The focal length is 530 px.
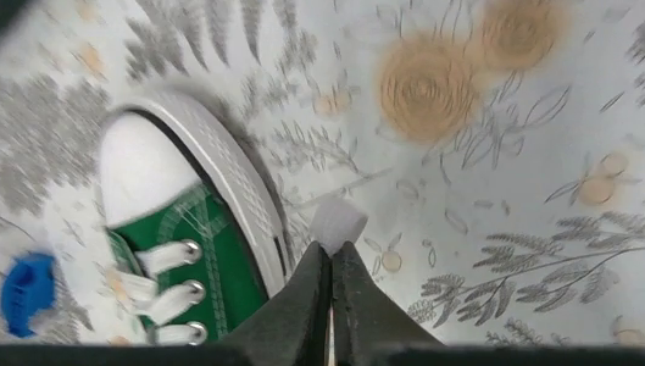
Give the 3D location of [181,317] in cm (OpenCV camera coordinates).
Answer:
(-5.8, 5.6, 21.9)

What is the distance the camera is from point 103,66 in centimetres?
29.7

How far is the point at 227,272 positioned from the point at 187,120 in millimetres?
71

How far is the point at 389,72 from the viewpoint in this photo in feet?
0.75

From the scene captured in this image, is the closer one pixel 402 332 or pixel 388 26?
pixel 402 332

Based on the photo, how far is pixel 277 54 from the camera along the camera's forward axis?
24.9 cm

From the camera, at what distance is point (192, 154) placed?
234mm

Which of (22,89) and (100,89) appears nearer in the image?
(100,89)

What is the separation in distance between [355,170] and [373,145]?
14 mm

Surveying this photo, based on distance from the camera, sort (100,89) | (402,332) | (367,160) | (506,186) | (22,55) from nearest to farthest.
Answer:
1. (402,332)
2. (506,186)
3. (367,160)
4. (100,89)
5. (22,55)

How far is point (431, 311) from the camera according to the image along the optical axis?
23.3cm

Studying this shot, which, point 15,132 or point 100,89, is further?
point 15,132

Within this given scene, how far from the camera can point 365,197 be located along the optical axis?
0.24 m

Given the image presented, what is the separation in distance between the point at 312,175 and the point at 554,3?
0.407 ft

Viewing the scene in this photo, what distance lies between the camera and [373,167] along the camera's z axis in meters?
0.24

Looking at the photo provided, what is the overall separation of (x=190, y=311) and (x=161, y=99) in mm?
97

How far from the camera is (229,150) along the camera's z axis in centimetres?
24.3

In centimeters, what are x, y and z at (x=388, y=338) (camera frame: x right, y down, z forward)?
(1.0, 2.4, 8.1)

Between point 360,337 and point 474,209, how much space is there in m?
0.15

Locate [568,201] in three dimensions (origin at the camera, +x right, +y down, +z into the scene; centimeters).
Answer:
(9.6, 0.7, 20.3)

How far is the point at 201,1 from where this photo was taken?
0.866 ft

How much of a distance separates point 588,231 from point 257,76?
16.1 cm

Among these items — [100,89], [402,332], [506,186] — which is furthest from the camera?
[100,89]
